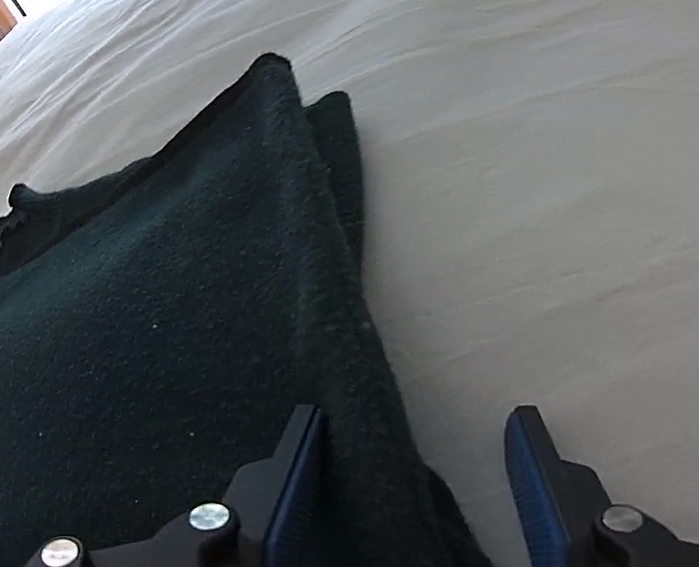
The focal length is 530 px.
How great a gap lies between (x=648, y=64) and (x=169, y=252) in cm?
21.6

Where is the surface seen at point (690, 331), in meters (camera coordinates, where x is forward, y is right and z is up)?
(0.123, 0.093, -0.013)

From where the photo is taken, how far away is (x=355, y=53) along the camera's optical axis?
0.888 feet

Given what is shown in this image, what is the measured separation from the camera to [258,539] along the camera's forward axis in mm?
76

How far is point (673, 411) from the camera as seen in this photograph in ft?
0.369

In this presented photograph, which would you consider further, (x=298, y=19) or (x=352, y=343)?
(x=298, y=19)

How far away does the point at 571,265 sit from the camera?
0.490 feet

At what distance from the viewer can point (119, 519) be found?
131mm

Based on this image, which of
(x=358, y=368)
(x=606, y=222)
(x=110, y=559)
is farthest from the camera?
(x=606, y=222)

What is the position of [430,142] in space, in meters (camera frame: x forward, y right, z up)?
(0.205, 0.032, 0.057)

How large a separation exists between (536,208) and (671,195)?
0.155 feet

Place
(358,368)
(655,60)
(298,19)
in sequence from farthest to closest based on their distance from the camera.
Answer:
(298,19) → (655,60) → (358,368)

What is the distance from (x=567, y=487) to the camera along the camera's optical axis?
0.270 ft

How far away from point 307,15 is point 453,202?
8.81 inches

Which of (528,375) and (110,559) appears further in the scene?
(528,375)

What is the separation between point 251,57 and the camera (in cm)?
31.6

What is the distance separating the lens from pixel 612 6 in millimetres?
230

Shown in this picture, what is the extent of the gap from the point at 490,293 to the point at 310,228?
58 mm

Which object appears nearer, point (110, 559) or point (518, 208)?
point (110, 559)

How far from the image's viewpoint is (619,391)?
0.122 m

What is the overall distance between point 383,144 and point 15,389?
0.596ft

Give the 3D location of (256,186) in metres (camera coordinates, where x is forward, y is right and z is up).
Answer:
(0.191, -0.035, 0.035)

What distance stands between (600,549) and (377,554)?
50 mm
